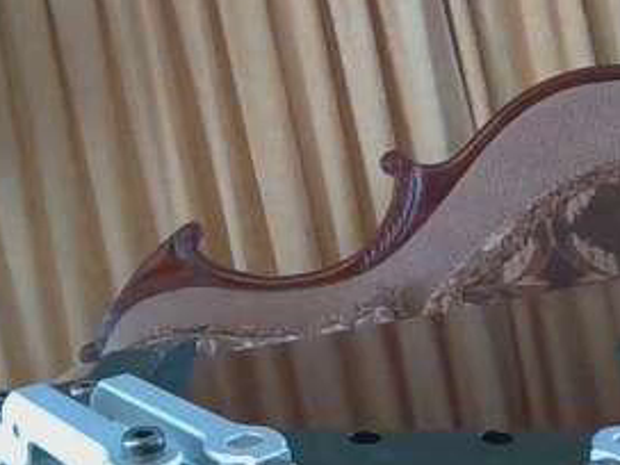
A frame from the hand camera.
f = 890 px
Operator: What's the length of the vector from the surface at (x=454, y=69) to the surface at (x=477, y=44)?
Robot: about 0.11 m
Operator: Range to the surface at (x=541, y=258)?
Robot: about 1.95 m
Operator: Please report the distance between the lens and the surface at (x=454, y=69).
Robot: about 2.72 m
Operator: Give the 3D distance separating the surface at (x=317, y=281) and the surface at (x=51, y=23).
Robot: about 1.29 m
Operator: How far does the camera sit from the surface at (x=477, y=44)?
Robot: about 2.72 m
